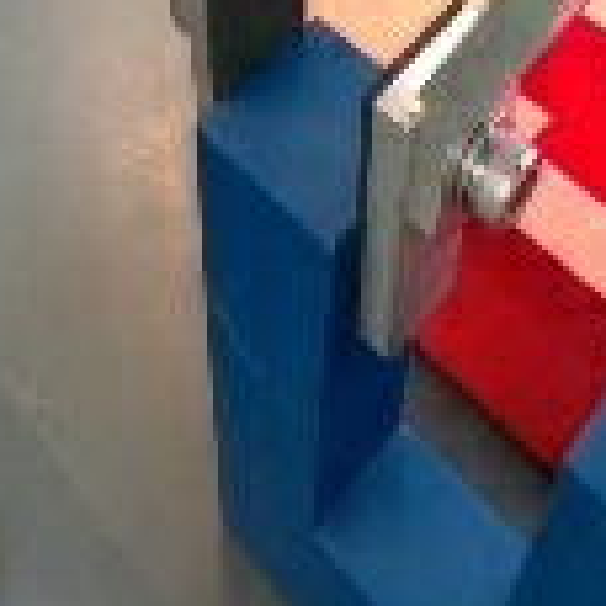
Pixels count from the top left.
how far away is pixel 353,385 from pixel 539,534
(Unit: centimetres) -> approx. 5.1 cm
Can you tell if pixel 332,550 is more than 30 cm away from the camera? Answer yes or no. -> no
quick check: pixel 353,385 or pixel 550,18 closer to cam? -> pixel 550,18
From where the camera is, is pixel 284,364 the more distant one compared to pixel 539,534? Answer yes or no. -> yes
